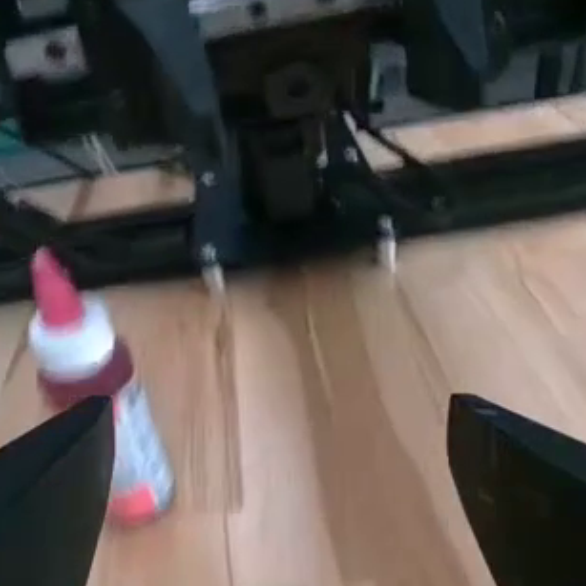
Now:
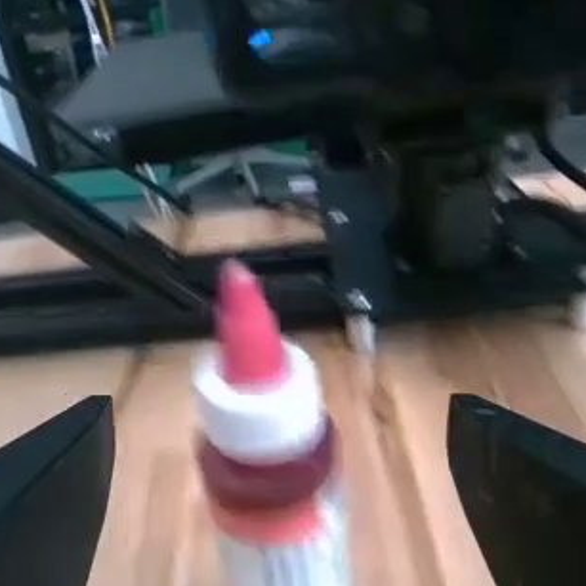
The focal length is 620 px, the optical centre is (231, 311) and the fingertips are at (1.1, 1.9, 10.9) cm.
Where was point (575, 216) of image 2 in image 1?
[373, 176]
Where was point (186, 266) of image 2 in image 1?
[71, 232]
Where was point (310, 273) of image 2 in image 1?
[175, 230]
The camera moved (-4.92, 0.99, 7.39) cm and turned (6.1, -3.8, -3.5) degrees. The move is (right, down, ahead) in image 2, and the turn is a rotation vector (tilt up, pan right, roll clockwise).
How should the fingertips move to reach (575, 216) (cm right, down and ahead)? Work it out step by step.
In image 1: (373, 176)
Lens distortion: small
With the camera's turn undone = (373, 176) rotated by (-6.1, 3.8, 3.5) degrees = (420, 252)
Shift in x = 420 - 575 = -155 px
Pixels from centre = 420 - 231 = 189 px
Depth = (focal length * move right - pixels from centre * move ahead) / shift = (620 * (-4.92) - 189 * 7.39) / (-155) = (-3050.4 - 1396.71) / (-155) = -4447.11 / (-155) = 28.7 cm
Right of the camera ≈ 16.1 cm
Down from the camera ≈ -4.4 cm
Offset = (right, down, depth) - fingertips = (16.1, -4.4, 28.7) - (1.1, 1.9, 10.9) = (15.0, -6.3, 17.8) cm
Would closing now pinch that exact spot? no
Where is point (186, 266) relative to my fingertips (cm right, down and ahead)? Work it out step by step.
In image 1: (71, 232)
Lens distortion: small
With the camera's turn undone = (71, 232) rotated by (-6.1, 3.8, 3.5) degrees = (118, 291)
Shift in x = 118 - 186 = -68 px
Pixels from centre = 118 - 231 = -113 px
Depth = (focal length * move right - pixels from centre * move ahead) / shift = (620 * (-4.92) - (-113) * 7.39) / (-68) = (-3050.4 - (-835.07)) / (-68) = -2215.33 / (-68) = 32.6 cm
Right of the camera = (x - centre x) * depth / focal length = (186 - 231) * 32.6 / 620 = -2.4 cm
Down from the camera = (y - centre y) * depth / focal length = (266 - 311) * 32.6 / 620 = -2.4 cm
Offset = (right, down, depth) - fingertips = (-2.4, -2.4, 32.6) - (1.1, 1.9, 10.9) = (-3.5, -4.3, 21.7) cm
Would closing now pinch that exact spot? no
